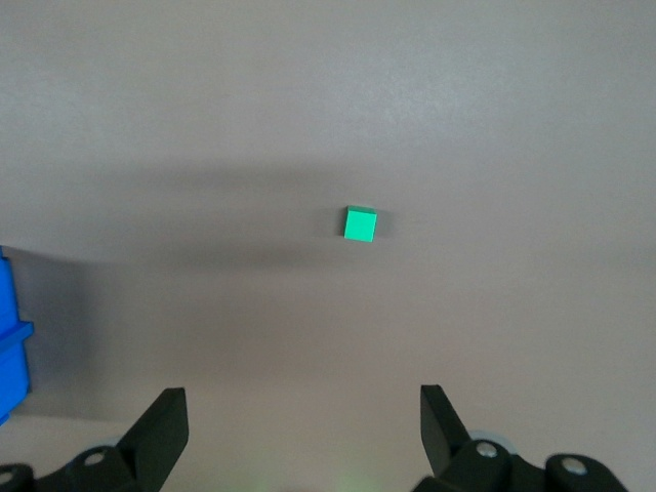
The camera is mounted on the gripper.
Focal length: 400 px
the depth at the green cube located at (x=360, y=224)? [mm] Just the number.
491
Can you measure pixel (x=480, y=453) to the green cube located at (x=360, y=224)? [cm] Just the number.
39.7
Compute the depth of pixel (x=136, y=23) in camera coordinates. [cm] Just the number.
46.1
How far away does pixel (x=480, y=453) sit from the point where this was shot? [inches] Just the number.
4.0
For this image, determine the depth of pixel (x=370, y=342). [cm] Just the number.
57.5
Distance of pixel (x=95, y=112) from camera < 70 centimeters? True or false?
True.
